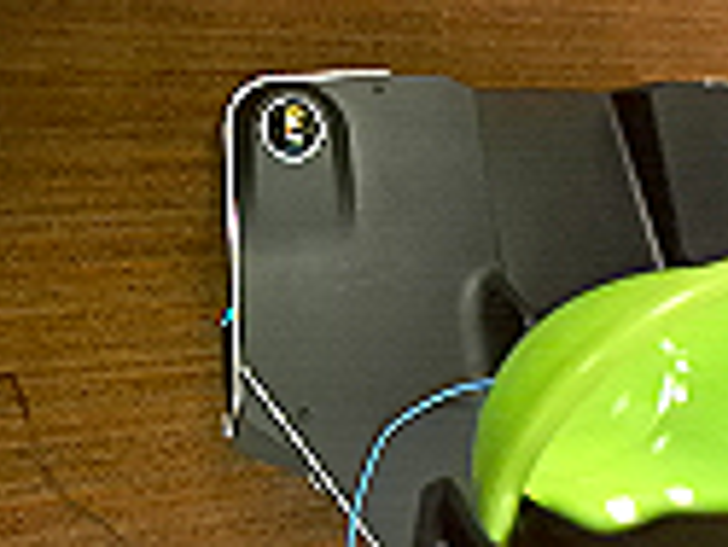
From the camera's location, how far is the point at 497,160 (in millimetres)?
528

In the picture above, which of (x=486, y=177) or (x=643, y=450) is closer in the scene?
(x=643, y=450)

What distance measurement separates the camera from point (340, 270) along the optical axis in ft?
1.424

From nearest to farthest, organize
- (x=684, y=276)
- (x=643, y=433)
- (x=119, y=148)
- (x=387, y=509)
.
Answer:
(x=684, y=276) < (x=643, y=433) < (x=387, y=509) < (x=119, y=148)

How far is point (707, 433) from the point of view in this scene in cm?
13.6

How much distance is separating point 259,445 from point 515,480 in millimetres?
320

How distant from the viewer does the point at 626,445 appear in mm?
138

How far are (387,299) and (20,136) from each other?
467 mm

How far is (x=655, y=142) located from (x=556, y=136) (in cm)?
9.6

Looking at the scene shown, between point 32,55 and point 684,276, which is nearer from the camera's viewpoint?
point 684,276

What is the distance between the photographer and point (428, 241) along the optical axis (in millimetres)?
453

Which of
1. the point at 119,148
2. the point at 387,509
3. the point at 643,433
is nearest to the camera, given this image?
the point at 643,433

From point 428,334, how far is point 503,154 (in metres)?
0.216

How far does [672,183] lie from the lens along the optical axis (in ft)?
1.696

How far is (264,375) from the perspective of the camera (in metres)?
0.407

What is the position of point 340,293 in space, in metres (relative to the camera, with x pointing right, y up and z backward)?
(-0.019, -0.017, -0.430)

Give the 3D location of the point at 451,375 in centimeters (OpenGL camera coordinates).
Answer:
(7.1, -8.3, -42.7)

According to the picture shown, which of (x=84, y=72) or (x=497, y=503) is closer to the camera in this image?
(x=497, y=503)

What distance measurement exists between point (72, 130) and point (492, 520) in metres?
0.586

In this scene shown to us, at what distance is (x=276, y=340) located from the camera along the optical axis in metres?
0.414

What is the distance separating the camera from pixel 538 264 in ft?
1.646

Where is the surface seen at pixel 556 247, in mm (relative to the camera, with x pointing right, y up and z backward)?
(186, 25, -510)

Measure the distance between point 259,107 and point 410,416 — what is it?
283 millimetres
